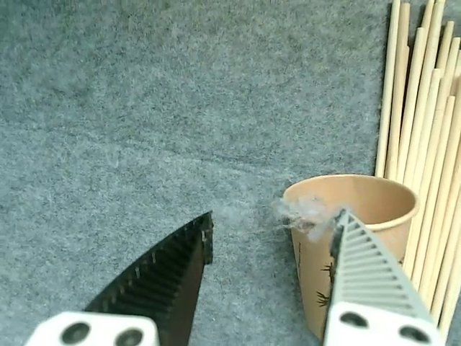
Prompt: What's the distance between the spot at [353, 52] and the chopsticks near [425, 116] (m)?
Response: 0.059 meters.

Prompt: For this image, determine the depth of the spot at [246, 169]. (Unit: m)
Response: 0.224 meters.

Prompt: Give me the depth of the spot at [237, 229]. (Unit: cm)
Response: 23.2 centimeters.

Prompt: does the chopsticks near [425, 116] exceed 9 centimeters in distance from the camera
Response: Yes.

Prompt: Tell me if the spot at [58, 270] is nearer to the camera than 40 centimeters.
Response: Yes.

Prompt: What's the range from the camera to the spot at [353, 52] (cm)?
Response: 20.6 centimeters.

